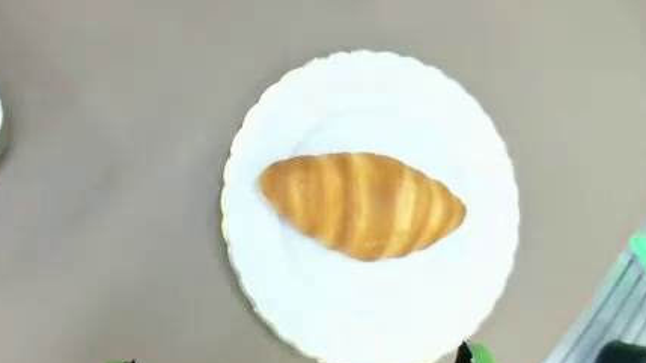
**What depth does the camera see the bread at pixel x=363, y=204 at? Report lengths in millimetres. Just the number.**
333

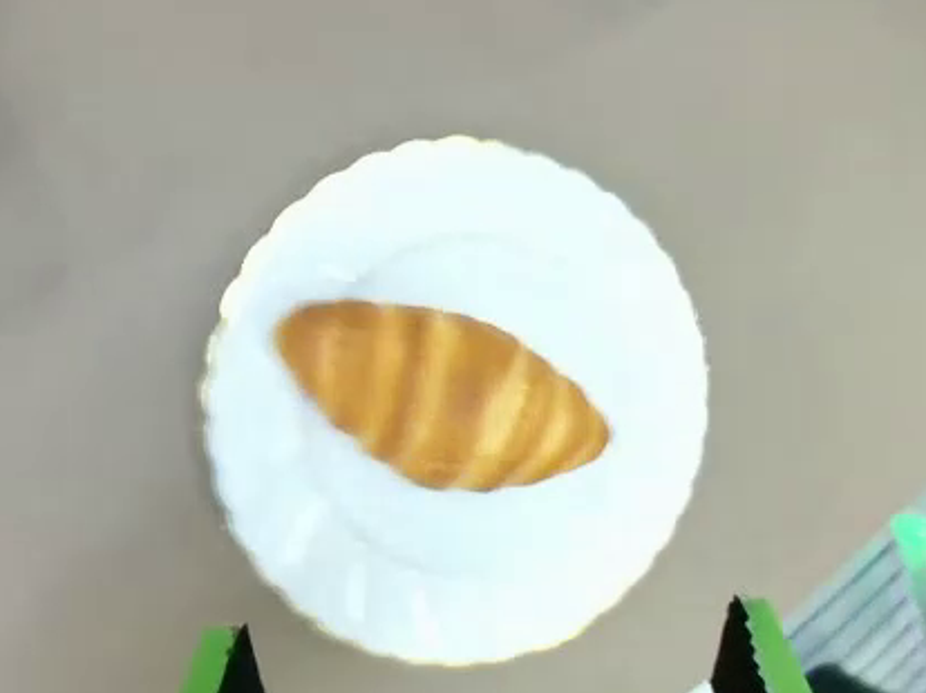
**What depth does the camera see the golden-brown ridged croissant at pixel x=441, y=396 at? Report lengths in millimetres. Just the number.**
306

